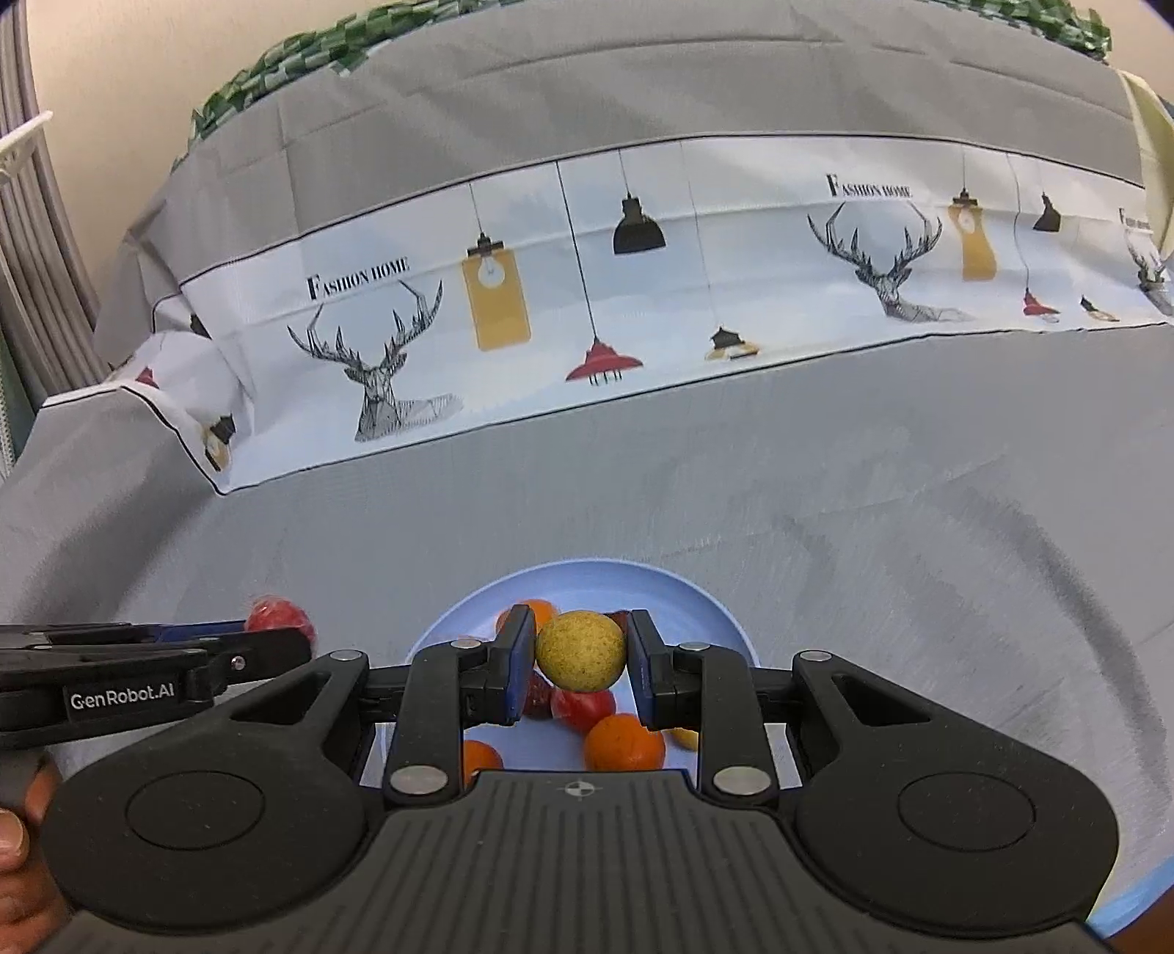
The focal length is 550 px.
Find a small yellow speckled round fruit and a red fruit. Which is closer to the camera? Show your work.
Small yellow speckled round fruit: pixel (580, 650), depth ~ 12.3 cm
Red fruit: pixel (580, 710), depth ~ 26.1 cm
Comparison: 12.3 < 26.1
Closer to the camera: small yellow speckled round fruit
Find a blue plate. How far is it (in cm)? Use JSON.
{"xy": [687, 614], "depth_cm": 30.3}
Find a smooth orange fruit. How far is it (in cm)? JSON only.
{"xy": [617, 743], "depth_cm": 23.4}
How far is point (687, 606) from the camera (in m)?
0.304
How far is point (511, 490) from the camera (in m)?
0.449
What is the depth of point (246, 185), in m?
0.513
